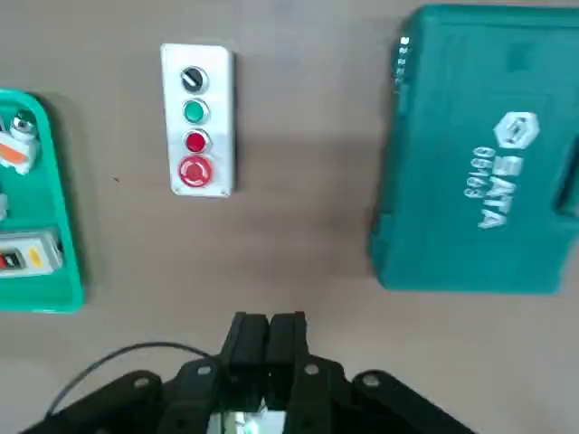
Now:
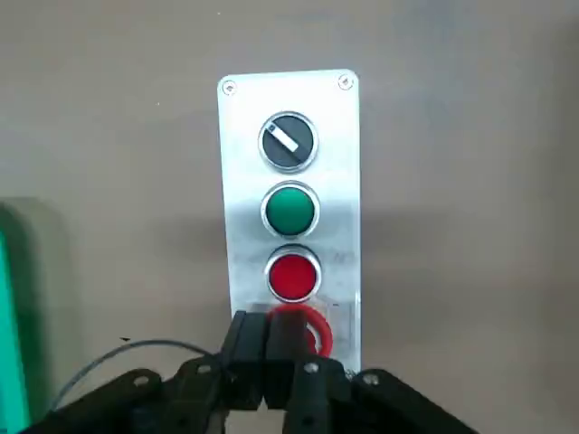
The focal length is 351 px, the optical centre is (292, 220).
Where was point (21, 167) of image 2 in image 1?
[51, 75]
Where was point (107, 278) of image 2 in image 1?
[105, 144]
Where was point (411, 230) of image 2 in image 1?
[270, 129]
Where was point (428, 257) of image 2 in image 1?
[279, 145]
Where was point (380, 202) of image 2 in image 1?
[254, 113]
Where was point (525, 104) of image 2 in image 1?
[332, 65]
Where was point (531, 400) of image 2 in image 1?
[329, 224]
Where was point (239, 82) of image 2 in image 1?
[171, 48]
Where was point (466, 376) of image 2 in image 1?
[297, 210]
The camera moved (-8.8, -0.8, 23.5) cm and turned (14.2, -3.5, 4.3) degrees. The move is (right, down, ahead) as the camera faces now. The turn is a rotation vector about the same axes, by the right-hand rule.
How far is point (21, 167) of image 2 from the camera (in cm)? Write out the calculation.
In image 1: (51, 75)
Lens distortion: small
With the camera's turn undone = (51, 75) rotated by (-14.2, 3.5, -4.3) degrees = (88, 188)
Parallax in x = 88 - 21 = 67 px
Pixels from centre = 88 - 292 = -204 px
Depth = (focal length · move right - pixels from centre · move ahead) / parallax = (351 · (-8.8) - (-204) · 23.5) / 67 = (-3088.8 - (-4794)) / 67 = 1705.2 / 67 = 25.5 cm
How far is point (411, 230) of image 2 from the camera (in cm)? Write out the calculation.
In image 1: (270, 129)
Lens distortion: small
With the camera's turn undone = (270, 129) rotated by (-14.2, 3.5, -4.3) degrees = (289, 219)
Parallax in x = 289 - 411 = -122 px
Pixels from centre = 289 - 292 = -3 px
Depth = (focal length · move right - pixels from centre · move ahead) / parallax = (351 · (-8.8) - (-3) · 23.5) / (-122) = (-3088.8 - (-70.5)) / (-122) = -3018.3 / (-122) = 24.7 cm
